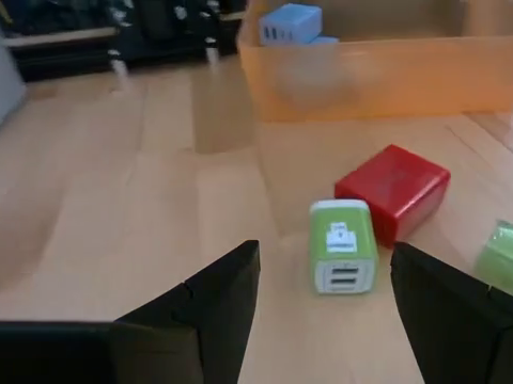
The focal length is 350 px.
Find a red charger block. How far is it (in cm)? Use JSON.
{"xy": [399, 181], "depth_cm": 20.1}
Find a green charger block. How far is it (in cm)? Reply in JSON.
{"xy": [344, 254], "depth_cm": 16.3}
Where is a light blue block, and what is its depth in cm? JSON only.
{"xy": [292, 25], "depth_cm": 33.8}
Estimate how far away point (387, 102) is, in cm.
29.5
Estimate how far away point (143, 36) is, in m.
0.402
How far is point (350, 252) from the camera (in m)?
0.163
